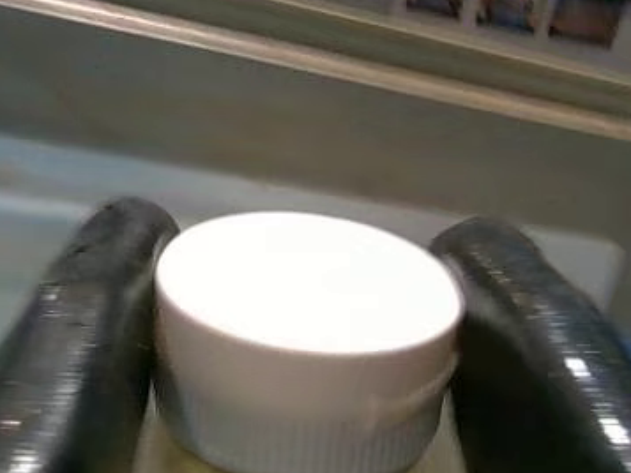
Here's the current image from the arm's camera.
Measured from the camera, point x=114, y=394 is 6.3 centimeters away.
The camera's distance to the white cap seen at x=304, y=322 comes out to 7.4 centimeters.
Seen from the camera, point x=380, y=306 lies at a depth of 7.9 centimeters.
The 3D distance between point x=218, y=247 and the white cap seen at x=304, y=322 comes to 1.9 centimeters.
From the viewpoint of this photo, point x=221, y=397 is 7.2 centimeters away.
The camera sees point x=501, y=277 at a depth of 8.0 centimeters.
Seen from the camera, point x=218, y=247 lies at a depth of 8.8 centimeters.
